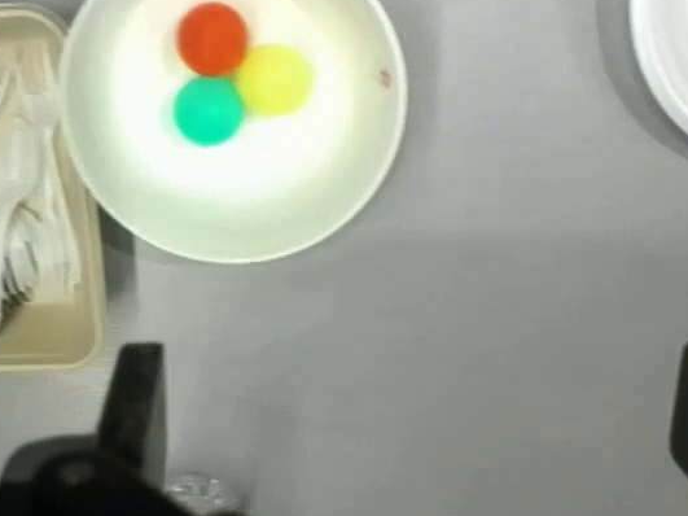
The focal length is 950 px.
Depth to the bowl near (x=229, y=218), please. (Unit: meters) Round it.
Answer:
It's 0.54 m away.
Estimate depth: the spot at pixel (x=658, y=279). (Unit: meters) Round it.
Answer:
0.62 m from the camera.
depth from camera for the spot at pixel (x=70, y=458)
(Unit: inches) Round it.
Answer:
It's about 4 in away.
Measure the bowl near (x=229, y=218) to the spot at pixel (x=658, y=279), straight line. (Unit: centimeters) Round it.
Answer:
I get 27 cm.
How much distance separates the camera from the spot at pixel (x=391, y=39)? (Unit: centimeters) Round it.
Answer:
About 48 cm from the camera.
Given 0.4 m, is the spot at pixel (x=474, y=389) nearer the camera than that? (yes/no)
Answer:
No.
